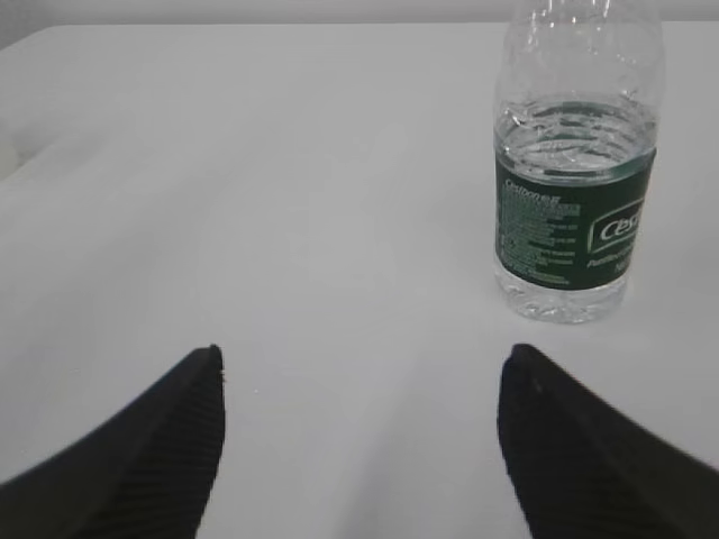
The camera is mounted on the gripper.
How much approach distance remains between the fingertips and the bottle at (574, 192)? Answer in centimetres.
About 9.2 cm.
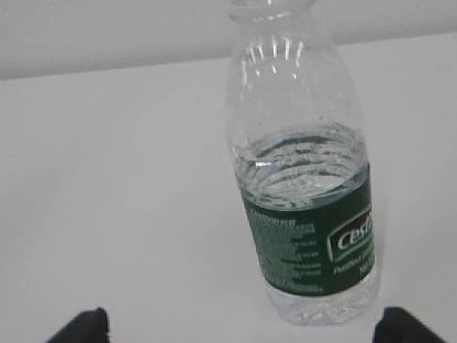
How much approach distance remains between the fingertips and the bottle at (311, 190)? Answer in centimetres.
About 10.6 cm.
